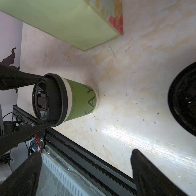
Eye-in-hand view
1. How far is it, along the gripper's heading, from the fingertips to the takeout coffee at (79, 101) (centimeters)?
10.7
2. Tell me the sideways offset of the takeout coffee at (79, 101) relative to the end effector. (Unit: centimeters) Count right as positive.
-0.9
